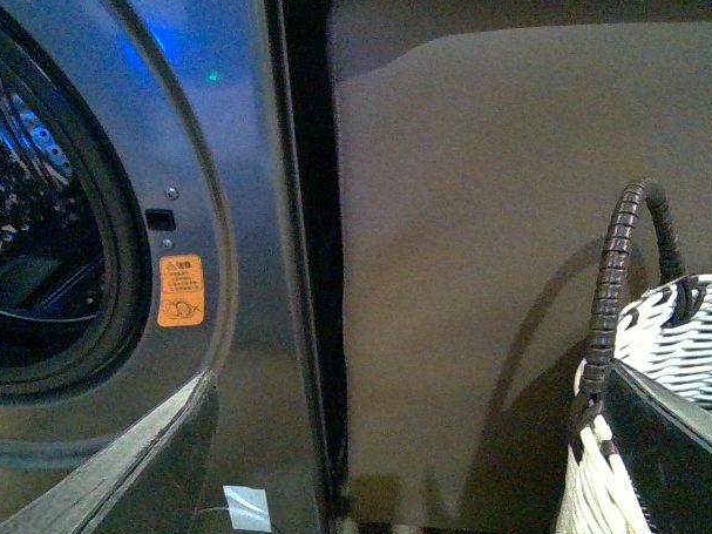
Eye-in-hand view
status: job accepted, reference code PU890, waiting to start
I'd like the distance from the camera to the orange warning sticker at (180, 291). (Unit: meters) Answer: 0.344 m.
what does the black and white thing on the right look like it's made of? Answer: woven rope or cord
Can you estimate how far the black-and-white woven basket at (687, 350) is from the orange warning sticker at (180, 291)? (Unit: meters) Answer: 0.371 m.
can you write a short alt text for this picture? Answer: a front-loading machine with an open round drum sits on the left, with a striped woven basket on the right.
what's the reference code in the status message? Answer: the reference code is PU890.
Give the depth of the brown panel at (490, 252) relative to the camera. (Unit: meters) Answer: 0.323 m.
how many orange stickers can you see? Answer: there's just one orange sticker.
